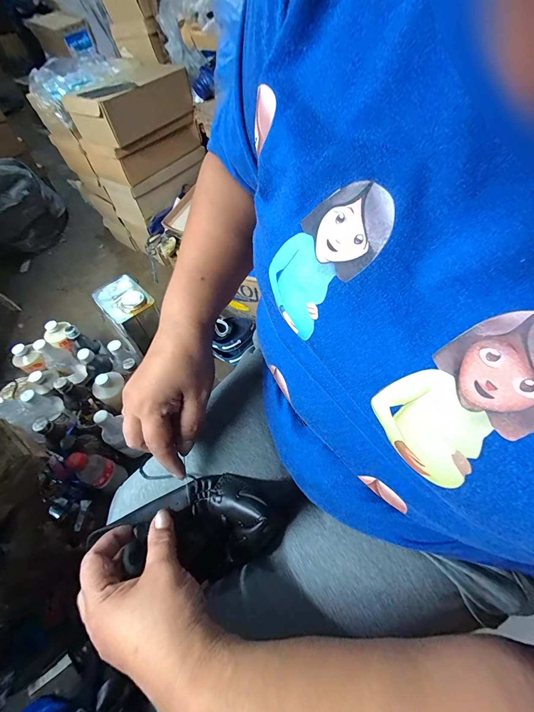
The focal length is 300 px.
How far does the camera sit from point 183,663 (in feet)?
0.556

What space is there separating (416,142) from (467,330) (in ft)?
0.284

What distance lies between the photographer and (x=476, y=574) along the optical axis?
0.778 ft

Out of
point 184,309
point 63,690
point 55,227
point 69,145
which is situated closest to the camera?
point 184,309

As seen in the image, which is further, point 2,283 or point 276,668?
point 2,283

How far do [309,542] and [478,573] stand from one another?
0.433ft

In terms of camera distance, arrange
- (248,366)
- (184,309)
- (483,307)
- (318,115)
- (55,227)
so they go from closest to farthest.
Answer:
(483,307) → (318,115) → (184,309) → (248,366) → (55,227)

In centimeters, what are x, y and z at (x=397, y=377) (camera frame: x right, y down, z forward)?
(6.1, 1.0, 14.2)

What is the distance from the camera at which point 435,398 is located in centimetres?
13.1

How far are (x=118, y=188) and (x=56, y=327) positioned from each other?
1.576ft

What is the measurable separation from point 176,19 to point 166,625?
1.275 meters

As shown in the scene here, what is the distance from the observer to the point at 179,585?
203mm

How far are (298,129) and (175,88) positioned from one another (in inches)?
39.51

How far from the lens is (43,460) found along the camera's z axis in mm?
433

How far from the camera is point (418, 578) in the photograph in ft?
0.780

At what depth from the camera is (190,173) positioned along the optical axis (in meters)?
1.038

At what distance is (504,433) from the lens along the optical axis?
11.3 cm

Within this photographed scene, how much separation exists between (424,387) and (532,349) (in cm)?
3.9

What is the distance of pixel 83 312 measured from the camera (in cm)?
110.0

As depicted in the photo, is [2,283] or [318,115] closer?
[318,115]

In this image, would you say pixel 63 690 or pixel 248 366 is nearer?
pixel 248 366

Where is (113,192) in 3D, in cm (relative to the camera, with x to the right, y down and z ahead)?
(-49.9, -53.4, 98.4)

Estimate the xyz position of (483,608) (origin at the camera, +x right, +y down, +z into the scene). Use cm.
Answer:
(17.0, 19.8, 23.7)
